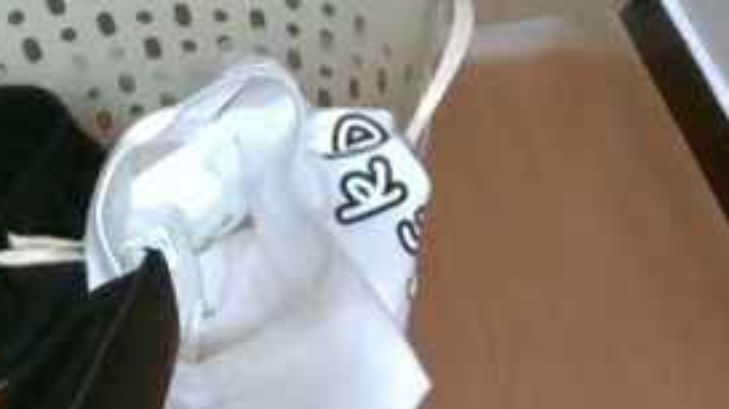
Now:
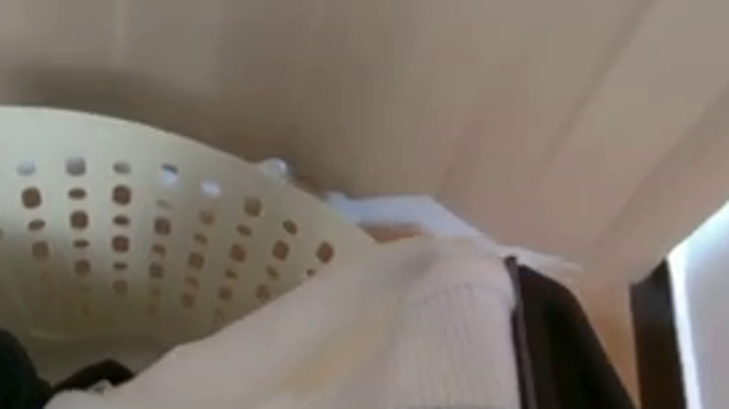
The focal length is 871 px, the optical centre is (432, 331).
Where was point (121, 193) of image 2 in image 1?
[105, 22]
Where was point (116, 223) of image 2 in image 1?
[113, 58]
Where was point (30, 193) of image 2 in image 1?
[29, 45]
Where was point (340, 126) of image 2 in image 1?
out of view
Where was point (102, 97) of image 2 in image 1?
hidden
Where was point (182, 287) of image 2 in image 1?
hidden
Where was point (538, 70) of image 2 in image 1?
out of view
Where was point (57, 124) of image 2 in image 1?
out of view
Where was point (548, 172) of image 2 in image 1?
out of view
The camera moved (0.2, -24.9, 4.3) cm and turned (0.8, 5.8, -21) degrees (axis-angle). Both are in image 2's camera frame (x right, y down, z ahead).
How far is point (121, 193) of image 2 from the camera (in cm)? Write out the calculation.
Match in image 1: (105, 22)
Lens distortion: small
Without the rotation = (105, 22) rotated by (-0.8, -5.8, 21) degrees = (142, -91)
Shift in y = -91 - 193 = -284 px
Pixels from centre = -91 - 331 = -422 px
Depth = (focal length × move down - pixels from centre × move ahead) / shift = (871 × (-24.9) - (-422) × 4.3) / (-284) = (-21687.9 - (-1814.6)) / (-284) = -19873.3 / (-284) = 70.0 cm
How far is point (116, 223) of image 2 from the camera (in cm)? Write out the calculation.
Match in image 1: (113, 58)
Lens distortion: small
Without the rotation = (113, 58) rotated by (-0.8, -5.8, 21) degrees = (136, -54)
Shift in y = -54 - 223 = -277 px
Pixels from centre = -54 - 331 = -385 px
Depth = (focal length × move down - pixels from centre × move ahead) / shift = (871 × (-24.9) - (-385) × 4.3) / (-277) = (-21687.9 - (-1655.5)) / (-277) = -20032.4 / (-277) = 72.3 cm
